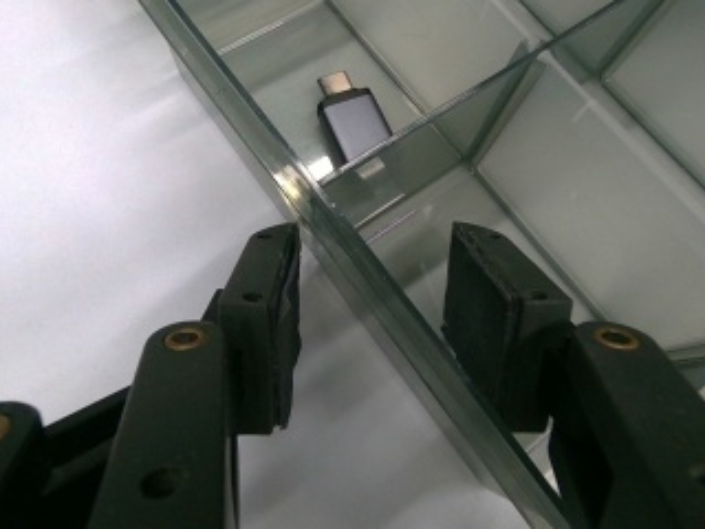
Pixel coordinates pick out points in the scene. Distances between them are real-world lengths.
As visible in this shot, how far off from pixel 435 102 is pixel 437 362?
0.254 feet

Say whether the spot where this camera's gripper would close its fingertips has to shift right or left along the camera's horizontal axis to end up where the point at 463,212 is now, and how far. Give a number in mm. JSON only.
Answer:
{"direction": "right", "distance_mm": 19}

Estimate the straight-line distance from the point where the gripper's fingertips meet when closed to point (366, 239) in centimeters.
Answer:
1.3

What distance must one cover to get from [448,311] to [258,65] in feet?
0.275

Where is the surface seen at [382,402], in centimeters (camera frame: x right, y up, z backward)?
(0.6, -3.0, -10.4)

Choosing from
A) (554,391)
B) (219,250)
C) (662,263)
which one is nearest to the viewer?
(554,391)

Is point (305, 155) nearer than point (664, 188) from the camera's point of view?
No

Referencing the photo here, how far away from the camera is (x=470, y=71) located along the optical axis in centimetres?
10.2

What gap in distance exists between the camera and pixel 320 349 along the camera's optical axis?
0.107 meters

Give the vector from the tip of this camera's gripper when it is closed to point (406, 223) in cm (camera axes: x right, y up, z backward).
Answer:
(0.5, 1.6, -0.3)

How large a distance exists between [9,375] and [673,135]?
6.62 inches

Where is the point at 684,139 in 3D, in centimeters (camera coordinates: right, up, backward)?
(8.5, 3.2, -12.3)

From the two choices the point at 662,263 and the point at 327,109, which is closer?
the point at 662,263

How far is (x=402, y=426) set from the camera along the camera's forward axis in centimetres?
10.3

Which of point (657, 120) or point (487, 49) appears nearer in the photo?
point (487, 49)

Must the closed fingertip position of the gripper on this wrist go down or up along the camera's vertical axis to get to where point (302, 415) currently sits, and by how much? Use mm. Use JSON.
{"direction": "down", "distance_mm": 26}

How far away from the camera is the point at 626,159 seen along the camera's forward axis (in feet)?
0.267

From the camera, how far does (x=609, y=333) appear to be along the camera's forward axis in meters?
0.064

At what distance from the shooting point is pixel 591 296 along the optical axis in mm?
111

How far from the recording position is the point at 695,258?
3.22 inches

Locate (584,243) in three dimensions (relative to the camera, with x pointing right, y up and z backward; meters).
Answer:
(0.050, 0.005, -0.103)

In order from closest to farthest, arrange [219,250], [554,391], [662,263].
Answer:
[554,391], [662,263], [219,250]

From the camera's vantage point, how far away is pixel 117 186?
11.4cm

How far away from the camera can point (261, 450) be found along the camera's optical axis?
0.099 m

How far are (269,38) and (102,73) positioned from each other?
1.78 inches

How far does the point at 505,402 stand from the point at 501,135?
5.9 cm
